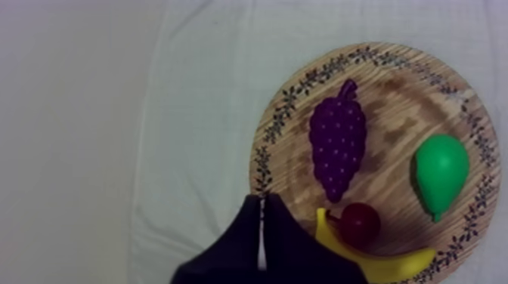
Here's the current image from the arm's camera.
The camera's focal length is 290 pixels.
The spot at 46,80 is 20.0 centimeters above the work surface.
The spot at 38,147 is 19.6 centimeters above the work surface.
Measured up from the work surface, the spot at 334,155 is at 5.0 centimeters.
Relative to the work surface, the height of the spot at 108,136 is 6.7 centimeters.
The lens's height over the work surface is 36.8 centimeters.
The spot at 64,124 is 15.5 centimeters above the work surface.
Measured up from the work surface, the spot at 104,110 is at 8.3 centimeters.
